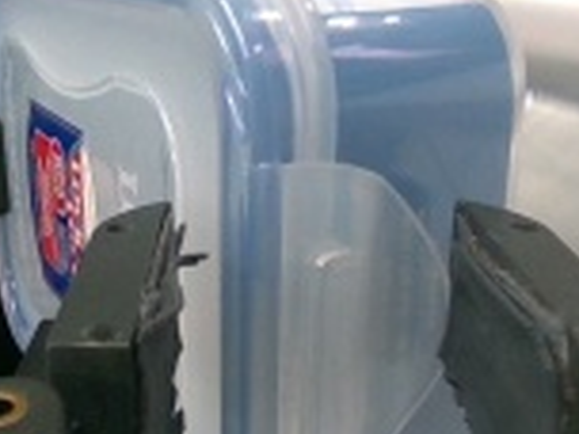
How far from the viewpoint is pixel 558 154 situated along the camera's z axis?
433 mm

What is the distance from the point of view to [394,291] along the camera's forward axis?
10.0 centimetres

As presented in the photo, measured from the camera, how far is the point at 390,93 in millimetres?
95

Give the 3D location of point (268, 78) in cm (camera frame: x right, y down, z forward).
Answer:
(-0.2, -1.5, 8.8)

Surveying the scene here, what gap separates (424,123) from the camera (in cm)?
9.7

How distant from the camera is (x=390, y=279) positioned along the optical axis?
0.327ft

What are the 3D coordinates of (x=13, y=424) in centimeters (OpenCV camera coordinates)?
(-2.2, 1.6, 6.4)

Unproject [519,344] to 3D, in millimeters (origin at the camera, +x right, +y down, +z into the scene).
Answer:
(22, 12, 82)

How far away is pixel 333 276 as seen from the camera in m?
0.10

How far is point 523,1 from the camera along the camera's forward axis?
191 millimetres

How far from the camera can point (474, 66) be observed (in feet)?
0.33

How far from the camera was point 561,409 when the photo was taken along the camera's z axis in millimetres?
73
